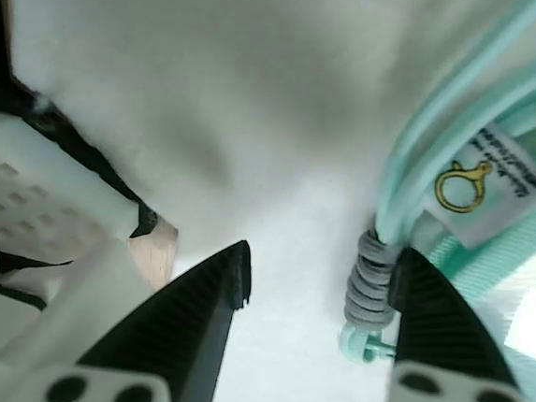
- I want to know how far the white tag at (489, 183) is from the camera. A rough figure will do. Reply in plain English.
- The white tag at (489, 183) sits 5 in from the camera.
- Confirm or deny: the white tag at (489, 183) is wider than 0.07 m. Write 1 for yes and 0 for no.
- 0
